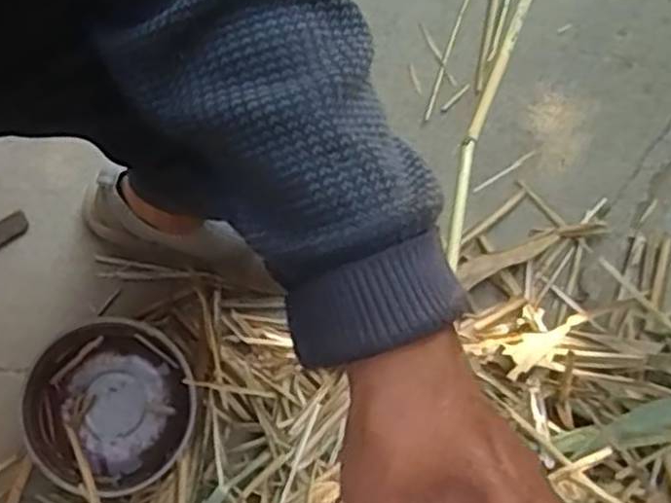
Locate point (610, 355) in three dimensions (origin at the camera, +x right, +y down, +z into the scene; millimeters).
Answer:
(275, 105, 804)

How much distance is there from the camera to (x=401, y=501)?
268 mm

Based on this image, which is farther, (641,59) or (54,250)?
(641,59)

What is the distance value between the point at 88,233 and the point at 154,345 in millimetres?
152

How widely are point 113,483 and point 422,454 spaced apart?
0.534 m

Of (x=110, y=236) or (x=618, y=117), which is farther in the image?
(x=618, y=117)

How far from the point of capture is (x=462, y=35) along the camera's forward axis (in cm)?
94.1

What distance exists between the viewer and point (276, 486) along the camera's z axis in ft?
2.362

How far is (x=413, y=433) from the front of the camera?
26.7cm

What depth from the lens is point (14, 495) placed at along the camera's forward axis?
73.5cm

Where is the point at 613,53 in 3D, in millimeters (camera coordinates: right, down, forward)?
(334, -240, 958)

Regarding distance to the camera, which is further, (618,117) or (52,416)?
(618,117)

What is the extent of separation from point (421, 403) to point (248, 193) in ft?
0.335

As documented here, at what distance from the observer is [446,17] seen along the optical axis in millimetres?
950

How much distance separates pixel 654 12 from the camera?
97.6cm

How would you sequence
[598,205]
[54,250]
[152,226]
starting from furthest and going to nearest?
[598,205] > [54,250] > [152,226]

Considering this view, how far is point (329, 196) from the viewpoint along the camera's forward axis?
276mm

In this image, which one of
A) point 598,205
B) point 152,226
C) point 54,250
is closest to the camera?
point 152,226

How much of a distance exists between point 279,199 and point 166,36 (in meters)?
0.078

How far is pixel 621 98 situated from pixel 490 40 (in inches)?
6.71

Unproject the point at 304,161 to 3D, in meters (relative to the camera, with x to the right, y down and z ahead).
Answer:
(-0.012, -0.033, 0.277)

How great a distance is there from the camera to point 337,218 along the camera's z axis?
27.7 centimetres

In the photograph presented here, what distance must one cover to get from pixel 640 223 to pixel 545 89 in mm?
190
